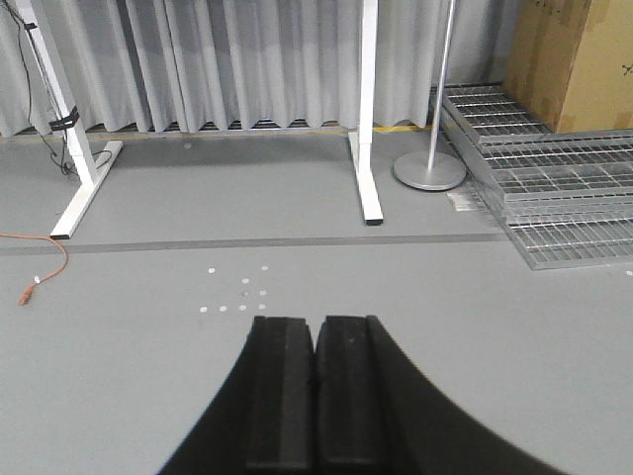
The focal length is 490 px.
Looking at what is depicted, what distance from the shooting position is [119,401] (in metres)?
1.14

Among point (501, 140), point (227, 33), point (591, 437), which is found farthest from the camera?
point (227, 33)

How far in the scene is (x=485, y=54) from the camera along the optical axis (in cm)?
228.4

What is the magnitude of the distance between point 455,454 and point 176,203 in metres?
1.82

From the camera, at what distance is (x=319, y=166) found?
2.02 metres

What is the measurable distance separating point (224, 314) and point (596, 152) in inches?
54.84

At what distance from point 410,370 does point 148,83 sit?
2.20 m

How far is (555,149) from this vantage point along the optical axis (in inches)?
68.82

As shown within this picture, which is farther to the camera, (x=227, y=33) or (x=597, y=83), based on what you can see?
(x=227, y=33)

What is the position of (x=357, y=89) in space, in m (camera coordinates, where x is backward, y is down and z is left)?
(-2.158, -0.588, -0.187)

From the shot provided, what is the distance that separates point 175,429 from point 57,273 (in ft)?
2.33

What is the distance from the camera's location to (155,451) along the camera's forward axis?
103.9cm

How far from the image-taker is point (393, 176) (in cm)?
193.4

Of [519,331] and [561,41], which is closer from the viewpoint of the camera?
[519,331]

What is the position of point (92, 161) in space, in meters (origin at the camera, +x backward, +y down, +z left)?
(-1.878, -0.233, 0.849)

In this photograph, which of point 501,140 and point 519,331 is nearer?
point 519,331

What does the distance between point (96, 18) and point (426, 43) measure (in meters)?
1.34

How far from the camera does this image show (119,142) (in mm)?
2182

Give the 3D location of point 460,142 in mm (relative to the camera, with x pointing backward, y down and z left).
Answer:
(-1945, -320, -576)

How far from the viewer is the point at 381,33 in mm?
2029

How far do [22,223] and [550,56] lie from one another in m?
1.92

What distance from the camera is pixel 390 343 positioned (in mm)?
123

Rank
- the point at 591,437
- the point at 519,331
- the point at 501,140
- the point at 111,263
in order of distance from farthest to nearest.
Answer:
1. the point at 501,140
2. the point at 111,263
3. the point at 519,331
4. the point at 591,437
